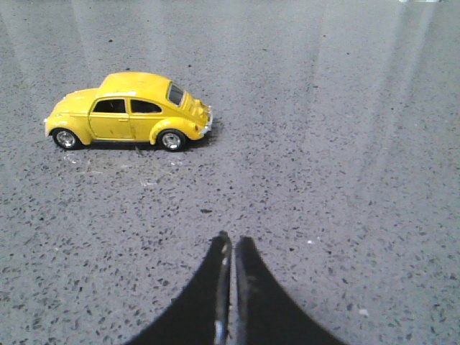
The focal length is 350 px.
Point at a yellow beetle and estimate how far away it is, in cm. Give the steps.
Position in the image: (134, 106)
Edges: (53, 110), (211, 112)
Span in the image = sqrt((211 - 53)^2 + (112 - 110)^2) = 158 px
Real span ≈ 10.5 cm
Distance from the camera = focal length * real span / span in the image = 350 * 10.5 / 158 = 23.3 cm
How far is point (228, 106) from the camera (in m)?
0.289
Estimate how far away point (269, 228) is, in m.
0.183
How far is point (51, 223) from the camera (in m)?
0.185
